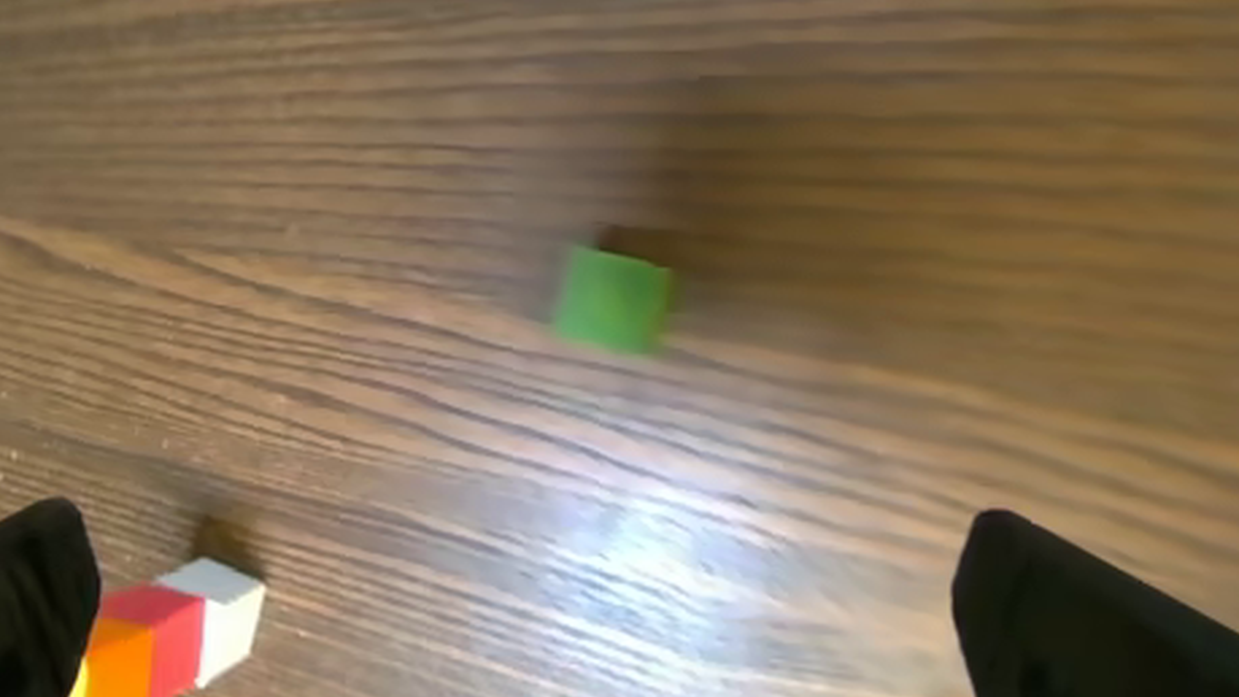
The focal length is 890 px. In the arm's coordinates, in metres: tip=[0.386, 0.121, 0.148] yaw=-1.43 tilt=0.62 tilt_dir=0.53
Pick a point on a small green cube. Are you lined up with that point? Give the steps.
Small green cube: at (614, 298)
Going straight down, the gripper lands at: (663, 434)
Gap right in the picture ≈ -0.012 m
Gap up in the picture ≈ 0.039 m
Picture right, in the arm's axes = (cos(yaw), sin(yaw)) = (cos(-1.43), sin(-1.43)) = (0.140, -0.990)
Picture up, in the arm's axes = (-sin(yaw), cos(yaw)) = (0.990, 0.140)
Move = gap right · picture right + gap up · picture up = -0.012 · (0.140, -0.990) + 0.039 · (0.990, 0.140) = (0.037, 0.017) m
Goal = tip + move = (0.386, 0.121) + (0.037, 0.017) = (0.423, 0.138) m
Length of the move = √(0.037² + 0.017²) = 0.041 m
Lined up (within 0.02 m)? 0.041 ≥ 0.02, so no
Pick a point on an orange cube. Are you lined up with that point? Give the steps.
Orange cube: at (120, 663)
Going straight down, the gripper lands at: (663, 434)
Gap right in the picture ≈ -0.135 m
Gap up in the picture ≈ -0.062 m
Picture right, in the arm's axes = (cos(yaw), sin(yaw)) = (cos(-1.43), sin(-1.43)) = (0.140, -0.990)
Picture up, in the arm's axes = (-sin(yaw), cos(yaw)) = (0.990, 0.140)
Move = gap right · picture right + gap up · picture up = -0.135 · (0.140, -0.990) + (-0.062) · (0.990, 0.140) = (-0.080, 0.125) m
Goal = tip + move = (0.386, 0.121) + (-0.080, 0.125) = (0.306, 0.246) m
Length of the move = √((-0.080)² + 0.125²) = 0.148 m
Lined up (within 0.02 m)? 0.148 ≥ 0.02, so no
